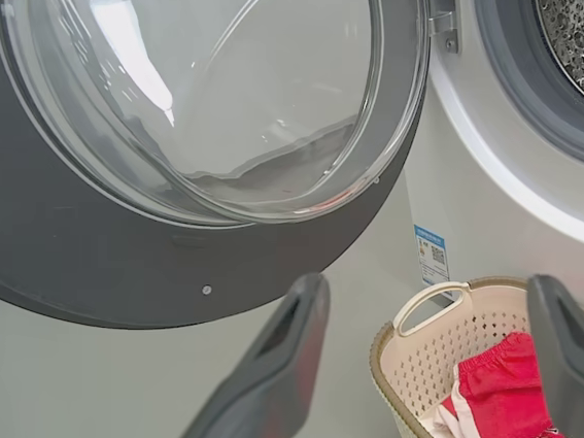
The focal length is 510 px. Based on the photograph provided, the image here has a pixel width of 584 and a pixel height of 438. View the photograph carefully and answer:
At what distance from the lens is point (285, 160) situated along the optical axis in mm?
392

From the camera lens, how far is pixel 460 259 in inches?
22.47

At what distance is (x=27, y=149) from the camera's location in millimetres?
317

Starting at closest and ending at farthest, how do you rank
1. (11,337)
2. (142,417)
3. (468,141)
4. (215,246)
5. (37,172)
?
(37,172) → (215,246) → (468,141) → (142,417) → (11,337)

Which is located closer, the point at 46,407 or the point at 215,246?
the point at 215,246

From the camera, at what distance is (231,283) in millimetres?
389

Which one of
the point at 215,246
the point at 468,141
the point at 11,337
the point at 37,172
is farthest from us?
the point at 11,337

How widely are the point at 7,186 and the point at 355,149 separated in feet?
0.763

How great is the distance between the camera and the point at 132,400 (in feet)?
2.322

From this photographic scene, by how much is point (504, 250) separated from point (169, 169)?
33.9cm

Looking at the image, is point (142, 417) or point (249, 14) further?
point (142, 417)

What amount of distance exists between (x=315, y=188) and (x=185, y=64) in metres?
0.121

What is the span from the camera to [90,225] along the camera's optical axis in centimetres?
33.5

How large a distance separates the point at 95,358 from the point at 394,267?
0.477 meters

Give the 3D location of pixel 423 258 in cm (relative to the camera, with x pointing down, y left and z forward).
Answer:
(4.9, -16.8, 63.9)

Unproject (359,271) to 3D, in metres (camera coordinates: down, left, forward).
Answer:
(0.087, -0.111, 0.846)

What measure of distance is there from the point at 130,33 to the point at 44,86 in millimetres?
55

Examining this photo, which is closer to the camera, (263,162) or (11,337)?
(263,162)

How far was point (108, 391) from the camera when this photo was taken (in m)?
0.736

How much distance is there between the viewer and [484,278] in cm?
51.2

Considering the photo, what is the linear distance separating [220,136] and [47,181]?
105 millimetres

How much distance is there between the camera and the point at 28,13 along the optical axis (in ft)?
1.012

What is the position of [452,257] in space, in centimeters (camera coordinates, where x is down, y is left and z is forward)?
(4.4, -19.0, 58.3)
